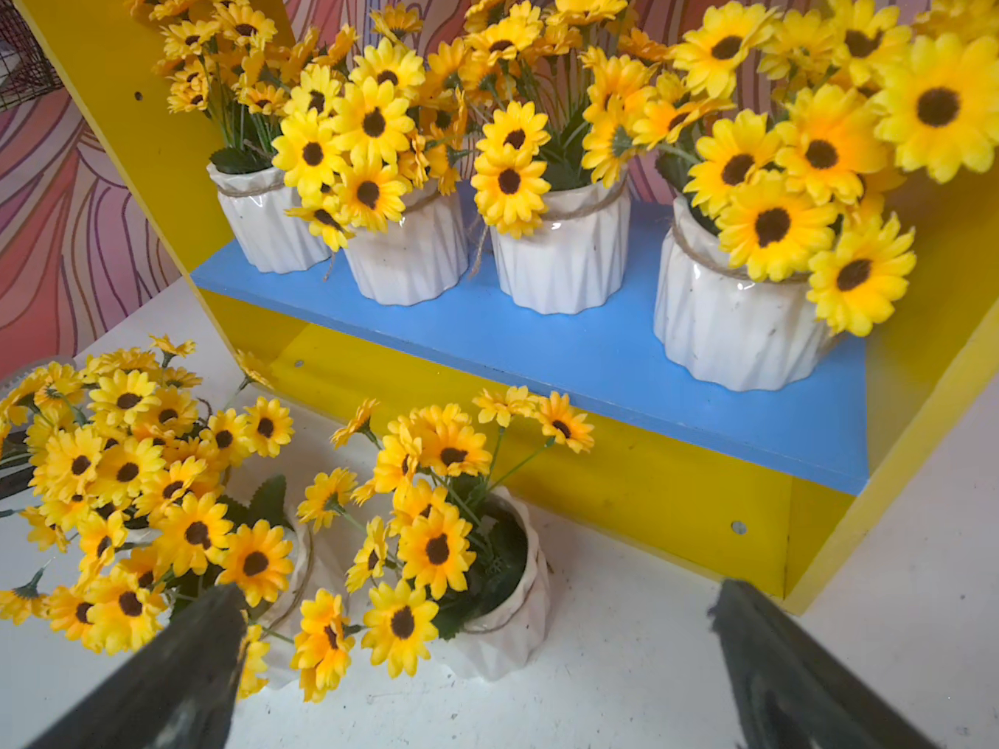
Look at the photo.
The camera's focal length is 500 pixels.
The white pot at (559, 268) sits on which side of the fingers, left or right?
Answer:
Right
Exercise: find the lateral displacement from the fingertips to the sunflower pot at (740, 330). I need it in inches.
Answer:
Right by 4.9 inches
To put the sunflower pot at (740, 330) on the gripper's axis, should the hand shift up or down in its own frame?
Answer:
Down
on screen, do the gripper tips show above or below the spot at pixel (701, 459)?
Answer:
Below
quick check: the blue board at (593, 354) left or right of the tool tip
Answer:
Right
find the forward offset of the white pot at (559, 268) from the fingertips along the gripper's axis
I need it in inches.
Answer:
9.0 inches
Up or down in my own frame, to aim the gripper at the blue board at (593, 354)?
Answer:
Down
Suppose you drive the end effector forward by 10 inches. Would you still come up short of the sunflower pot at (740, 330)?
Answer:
No
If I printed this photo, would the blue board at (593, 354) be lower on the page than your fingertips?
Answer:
No
